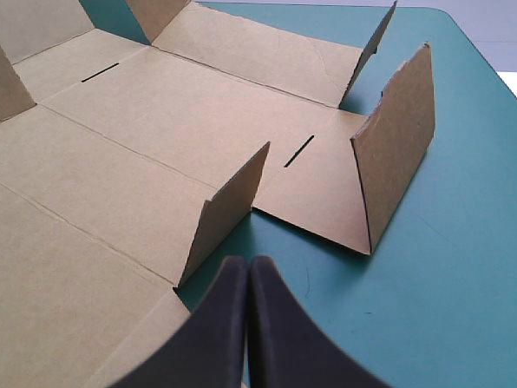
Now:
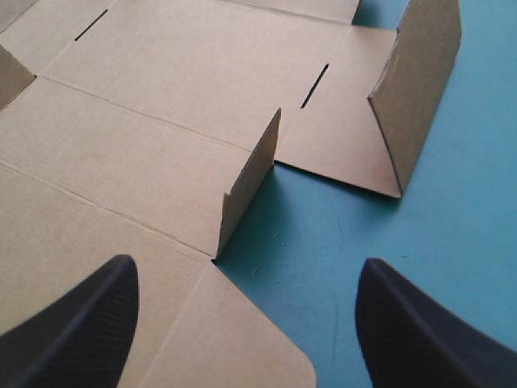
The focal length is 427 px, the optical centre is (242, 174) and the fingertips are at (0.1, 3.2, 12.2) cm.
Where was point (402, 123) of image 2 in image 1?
[378, 178]
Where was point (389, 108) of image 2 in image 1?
[368, 156]
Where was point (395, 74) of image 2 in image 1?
[376, 129]
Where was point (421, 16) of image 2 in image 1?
[402, 91]
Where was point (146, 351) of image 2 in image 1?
[81, 372]
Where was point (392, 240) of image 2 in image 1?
[359, 296]
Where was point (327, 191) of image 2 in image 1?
[300, 243]
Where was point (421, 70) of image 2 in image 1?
[398, 140]
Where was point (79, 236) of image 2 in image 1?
[39, 247]
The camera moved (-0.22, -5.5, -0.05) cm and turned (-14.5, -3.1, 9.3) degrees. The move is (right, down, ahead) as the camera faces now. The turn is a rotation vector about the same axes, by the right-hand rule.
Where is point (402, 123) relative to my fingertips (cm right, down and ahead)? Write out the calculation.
In image 1: (378, 178)
Lens distortion: small
Without the rotation = (378, 178) rotated by (14.5, 3.1, -9.3) degrees = (399, 42)
Parallax in y = 42 - 123 = -81 px
Pixels from centre = 42 - 174 = -132 px
Depth = (focal length * move down - pixels from centre * move ahead) / parallax = (427 * (-5.5) - (-132) * (-0.05)) / (-81) = (-2348.5 - 6.6) / (-81) = -2355.1 / (-81) = 29.1 cm
Right of the camera = (x - centre x) * depth / focal length = (402 - 242) * 29.1 / 427 = 10.9 cm
Down from the camera = (y - centre y) * depth / focal length = (123 - 174) * 29.1 / 427 = -3.5 cm
Offset = (right, down, depth) - fingertips = (10.9, -3.5, 29.1) - (0.1, 3.2, 12.2) = (10.8, -6.7, 16.9) cm
If I closed now, would that point be between the fingertips? no
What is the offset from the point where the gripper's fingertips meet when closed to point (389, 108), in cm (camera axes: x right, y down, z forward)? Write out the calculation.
In image 1: (368, 156)
Lens distortion: small
Without the rotation = (368, 156) rotated by (14.5, 3.1, -9.3) degrees = (387, 19)
Parallax in y = 19 - 108 = -89 px
Pixels from centre = 19 - 174 = -155 px
Depth = (focal length * move down - pixels from centre * move ahead) / parallax = (427 * (-5.5) - (-155) * (-0.05)) / (-89) = (-2348.5 - 7.75) / (-89) = -2356.25 / (-89) = 26.5 cm
Right of the camera = (x - centre x) * depth / focal length = (389 - 242) * 26.5 / 427 = 9.1 cm
Down from the camera = (y - centre y) * depth / focal length = (108 - 174) * 26.5 / 427 = -4.1 cm
Offset = (right, down, depth) - fingertips = (9.1, -4.1, 26.5) - (0.1, 3.2, 12.2) = (9.0, -7.3, 14.3) cm
If I closed now, would that point be between the fingertips? no
